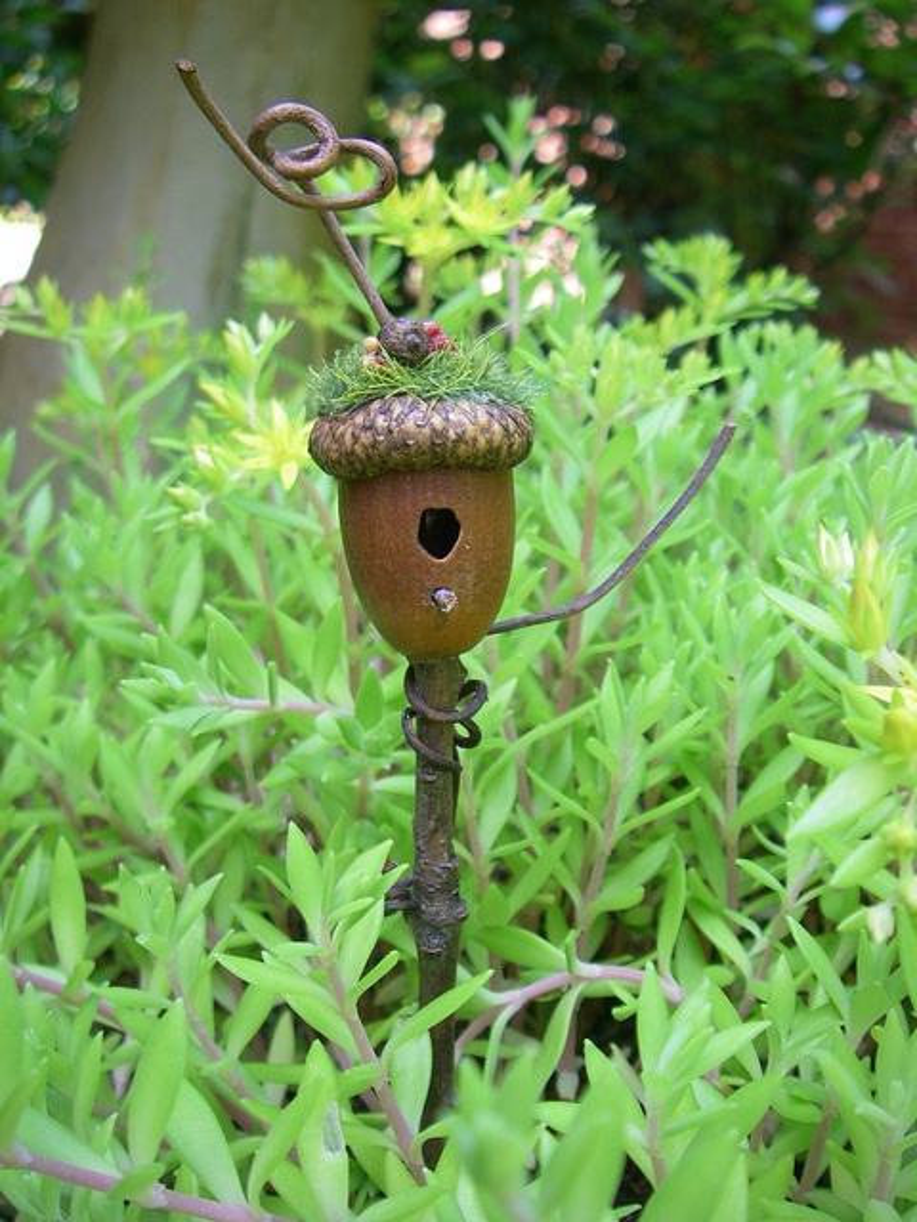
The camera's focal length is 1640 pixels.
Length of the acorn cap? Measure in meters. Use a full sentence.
Along its longest axis, the acorn cap measures 0.024 m.
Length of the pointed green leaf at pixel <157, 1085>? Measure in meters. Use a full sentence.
Along its longest axis, the pointed green leaf at pixel <157, 1085> measures 0.017 m.
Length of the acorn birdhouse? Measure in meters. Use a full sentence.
Along its longest axis, the acorn birdhouse measures 0.037 m.
